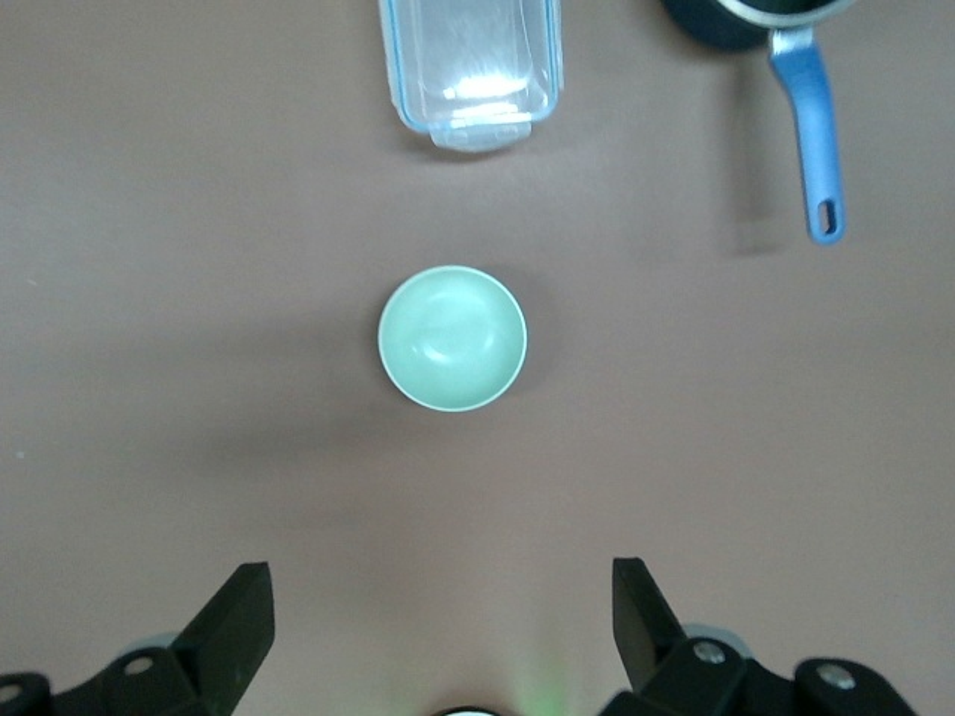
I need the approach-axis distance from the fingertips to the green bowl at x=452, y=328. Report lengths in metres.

Approximately 0.399m

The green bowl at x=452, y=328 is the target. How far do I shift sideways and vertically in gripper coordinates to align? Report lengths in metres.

0.013m to the left, 0.044m up

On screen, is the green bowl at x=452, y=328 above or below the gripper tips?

Above

